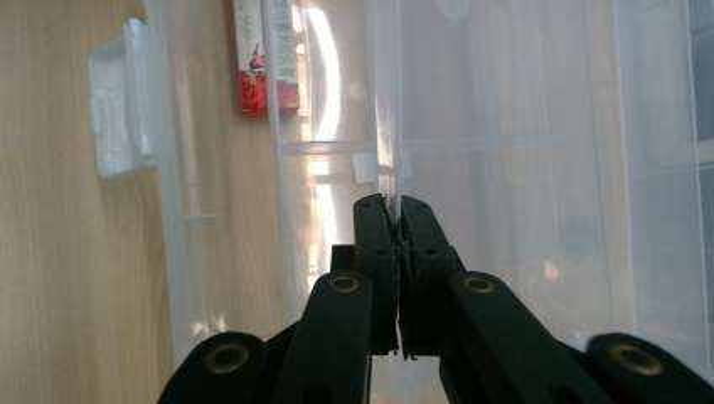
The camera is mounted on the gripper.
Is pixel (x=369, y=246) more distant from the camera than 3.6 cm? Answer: Yes
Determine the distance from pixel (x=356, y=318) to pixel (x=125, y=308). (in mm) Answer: 239 mm
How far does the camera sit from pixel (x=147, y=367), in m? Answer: 0.243 m
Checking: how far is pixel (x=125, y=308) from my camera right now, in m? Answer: 0.241 m
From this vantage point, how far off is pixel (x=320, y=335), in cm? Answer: 6.1 cm
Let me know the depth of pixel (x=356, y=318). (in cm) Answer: 6.5 cm
